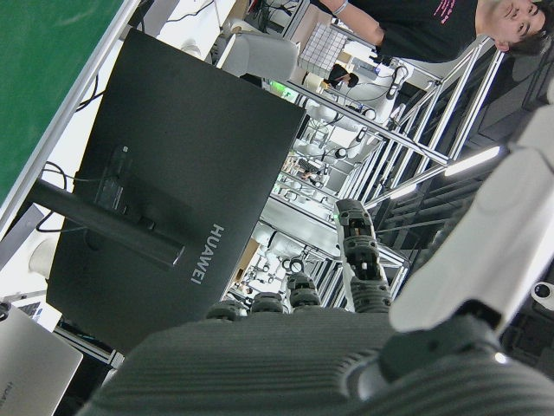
Q: Which sits in front relative to the camera, point x=269, y=66 or point x=218, y=161?
A: point x=218, y=161
Q: Please tell me the depth of point x=126, y=374 as seen from the camera. A rough figure will do.
A: 3 inches
Q: Point x=228, y=363 or point x=170, y=64, farther from camera?
A: point x=170, y=64
Q: Tell me the distance from the viewpoint to point x=16, y=68. A rough figure will do.
A: 9 inches
Q: What's the z-distance of point x=220, y=397 from the camera? A rough figure will do.
A: 3 inches
Q: Distance, point x=126, y=374 to point x=269, y=66? A rough figure will do.
A: 84 inches
Q: distance point x=170, y=64 and point x=218, y=161
A rough figure will do.
A: 6 inches
